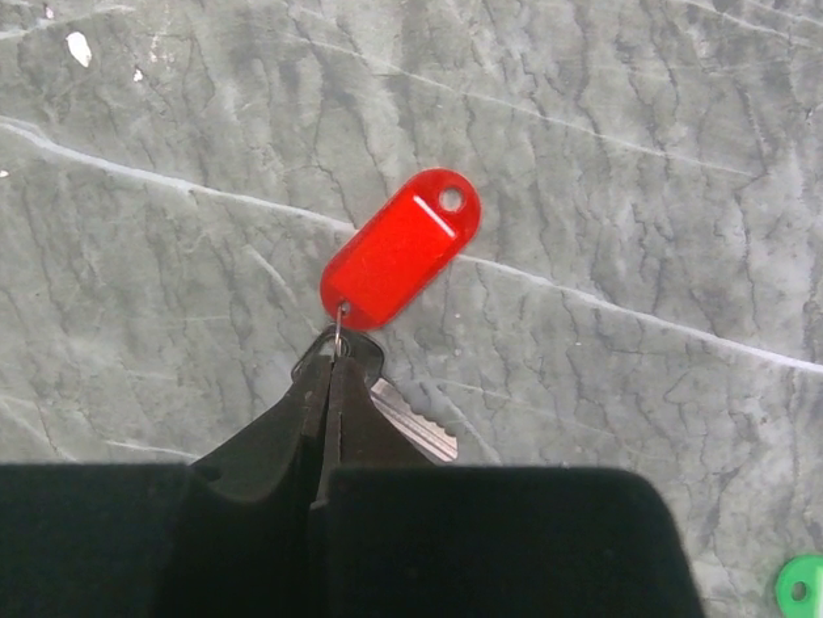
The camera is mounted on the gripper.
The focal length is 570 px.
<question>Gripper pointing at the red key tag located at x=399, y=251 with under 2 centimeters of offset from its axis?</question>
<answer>Nope.</answer>
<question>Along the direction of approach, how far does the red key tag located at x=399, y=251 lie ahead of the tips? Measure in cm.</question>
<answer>Approximately 1.9 centimeters.</answer>
